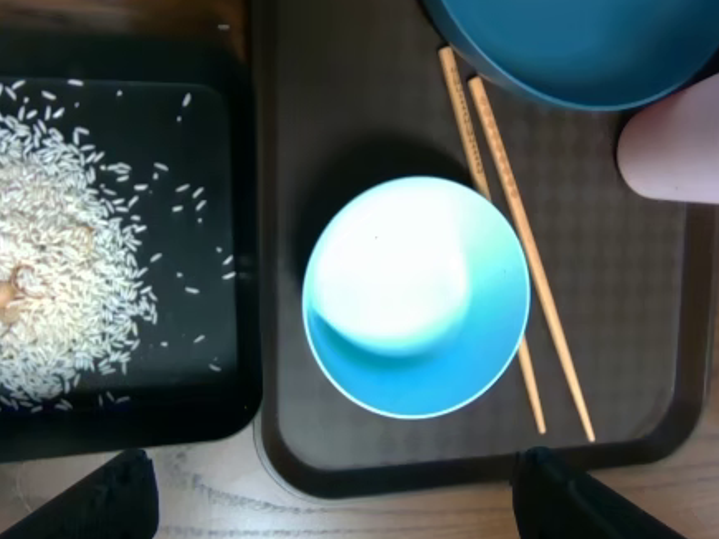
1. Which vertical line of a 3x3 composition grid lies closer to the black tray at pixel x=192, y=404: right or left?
Left
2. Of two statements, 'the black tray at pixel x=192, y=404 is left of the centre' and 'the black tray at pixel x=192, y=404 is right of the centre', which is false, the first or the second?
The second
